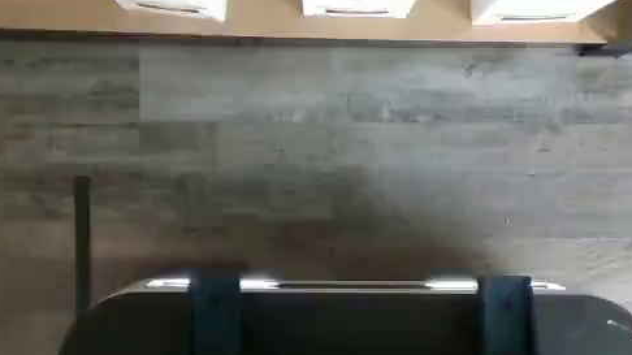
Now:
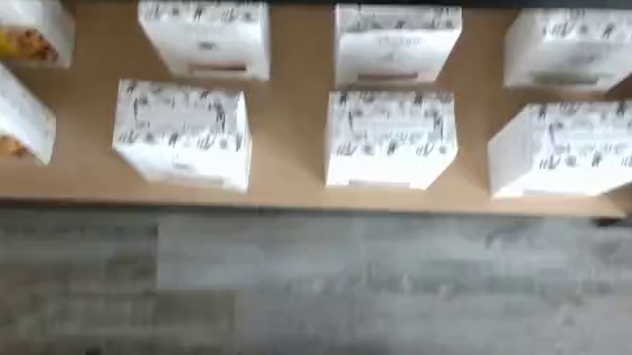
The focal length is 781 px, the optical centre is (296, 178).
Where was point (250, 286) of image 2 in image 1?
[232, 117]
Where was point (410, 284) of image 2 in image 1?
[389, 113]
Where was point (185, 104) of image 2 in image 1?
out of view
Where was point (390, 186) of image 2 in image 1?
[369, 13]
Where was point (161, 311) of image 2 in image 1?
[146, 141]
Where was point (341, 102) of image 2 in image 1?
out of view
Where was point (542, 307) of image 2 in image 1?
[519, 135]
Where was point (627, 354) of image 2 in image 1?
[599, 179]
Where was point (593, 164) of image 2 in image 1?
out of view
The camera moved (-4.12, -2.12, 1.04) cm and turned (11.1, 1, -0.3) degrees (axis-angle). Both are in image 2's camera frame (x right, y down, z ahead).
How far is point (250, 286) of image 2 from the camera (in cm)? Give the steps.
Match in image 1: (232, 117)
Lens distortion: small
Corrected for the turn = (232, 117) rotated by (-11.1, -1, 0.3) degrees = (218, 268)
Shift in x = 218 - 250 = -32 px
Pixels from centre = 218 - 296 = -78 px
Depth = (focal length * move right - pixels from centre * move ahead) / shift = (781 * (-4.12) - (-78) * 1.04) / (-32) = (-3217.72 - (-81.12)) / (-32) = -3136.6 / (-32) = 98.0 cm
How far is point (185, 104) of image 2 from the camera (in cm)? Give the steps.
Match in image 1: out of view, so can't triangulate
Estimated depth: about 75.0 cm
